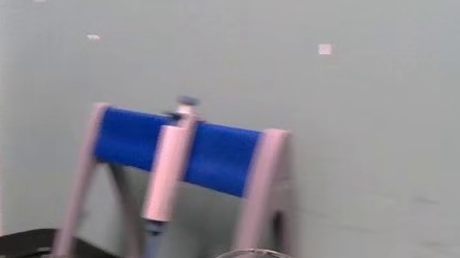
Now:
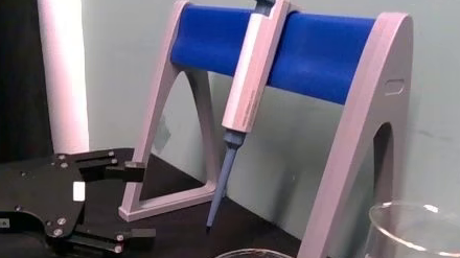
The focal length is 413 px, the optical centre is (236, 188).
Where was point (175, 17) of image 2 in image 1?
[93, 116]
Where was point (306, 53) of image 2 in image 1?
[213, 156]
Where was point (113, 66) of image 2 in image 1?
[25, 149]
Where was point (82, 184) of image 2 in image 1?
out of view
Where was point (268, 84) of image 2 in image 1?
[182, 181]
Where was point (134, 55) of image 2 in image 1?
[48, 140]
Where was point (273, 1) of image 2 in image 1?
[184, 116]
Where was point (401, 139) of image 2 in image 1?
[292, 220]
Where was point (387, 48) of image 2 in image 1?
[273, 156]
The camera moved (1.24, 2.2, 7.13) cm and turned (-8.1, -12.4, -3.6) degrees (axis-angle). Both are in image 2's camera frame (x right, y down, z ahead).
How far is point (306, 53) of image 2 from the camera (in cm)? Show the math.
Match in image 1: (213, 156)
Lens distortion: small
With the camera's turn undone = (213, 156) rotated by (8.1, 12.4, 3.6) degrees = (308, 97)
Disparity in y = 97 - 53 = 44 px
Pixels from centre = 97 - 188 = -91 px
Depth = (focal length × move down - pixels from centre × move ahead) / disparity = (413 × 2.2 - (-91) × 7.13) / 44 = (908.6 - (-648.83)) / 44 = 1557.43 / 44 = 35.4 cm
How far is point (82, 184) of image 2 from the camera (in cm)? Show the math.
Match in image 1: out of view, so can't triangulate
Estimated depth ≈ 32.0 cm
